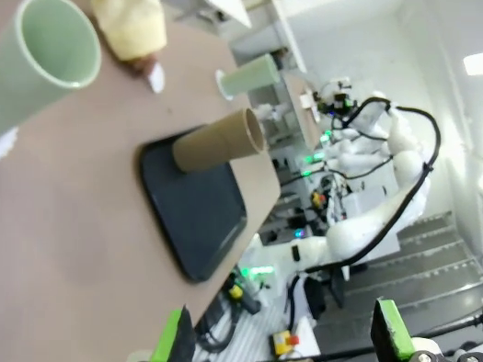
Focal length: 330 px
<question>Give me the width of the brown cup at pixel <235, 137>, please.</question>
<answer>7.2 centimetres.</answer>
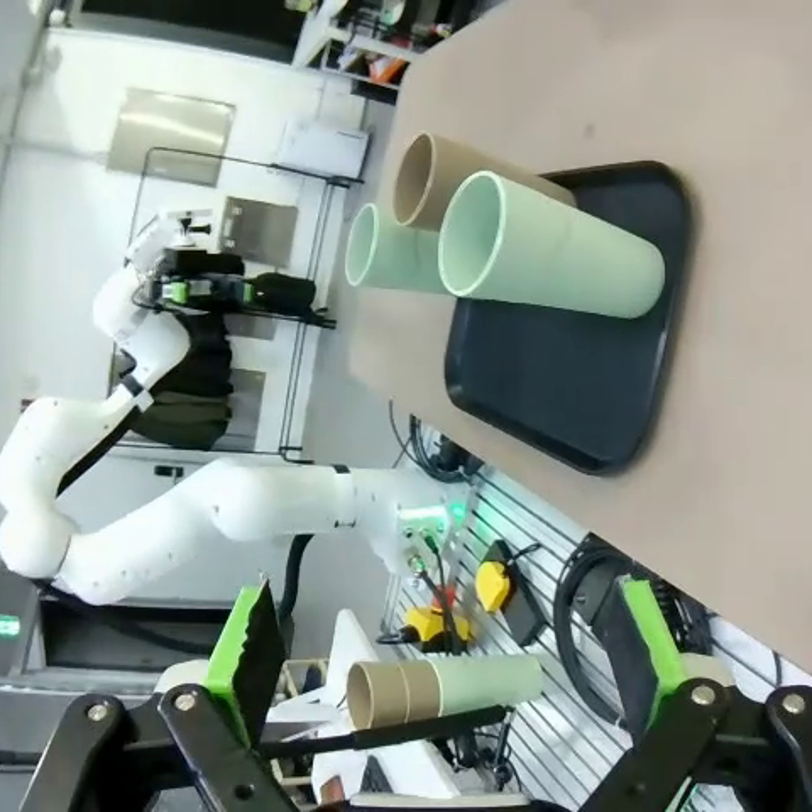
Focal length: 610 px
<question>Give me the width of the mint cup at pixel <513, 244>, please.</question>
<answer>7.2 centimetres.</answer>
